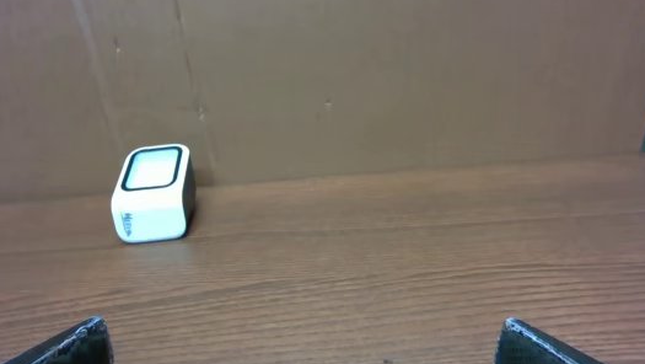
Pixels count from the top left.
**Give me the depth of the surface at column 66, row 48.
1: 557 mm
2: 391 mm**
1

**Give me the depth of the surface at column 461, row 121.
1: 604 mm
2: 1919 mm
3: 3422 mm
4: 1077 mm**
1

**Give me the depth of the surface at column 480, row 362.
1: 72 mm
2: 185 mm
3: 298 mm
4: 115 mm**
3

**Give me the depth of the surface at column 369, row 155.
1: 337 mm
2: 2146 mm
3: 1158 mm
4: 624 mm**
4

**Give me the depth of the surface at column 434, row 51.
1: 299 mm
2: 563 mm**
2

**Give me the depth of the surface at column 404, row 78.
1: 994 mm
2: 577 mm**
2

**More than 300 mm between the camera and the surface at column 429, row 288?
1: Yes
2: No**
1

